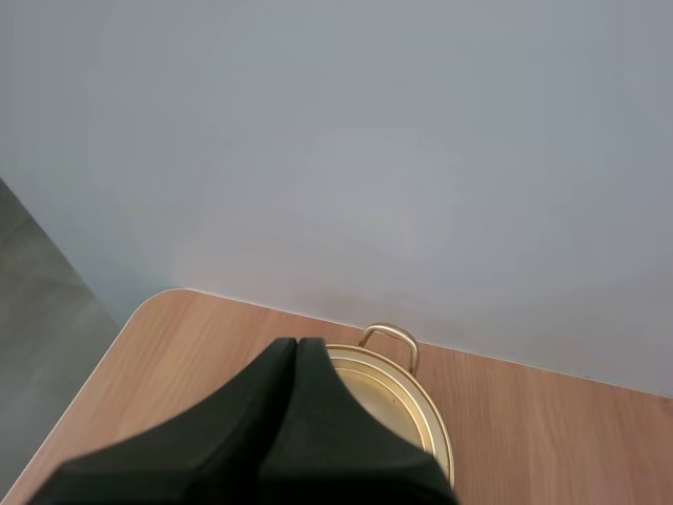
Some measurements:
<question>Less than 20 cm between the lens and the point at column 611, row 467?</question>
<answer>No.</answer>
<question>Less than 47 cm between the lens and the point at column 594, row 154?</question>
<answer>Yes.</answer>
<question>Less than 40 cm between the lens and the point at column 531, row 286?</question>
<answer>Yes.</answer>
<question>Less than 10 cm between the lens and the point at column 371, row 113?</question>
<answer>No.</answer>
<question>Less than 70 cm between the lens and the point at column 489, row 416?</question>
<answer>Yes.</answer>
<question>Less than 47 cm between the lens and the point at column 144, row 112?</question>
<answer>Yes.</answer>
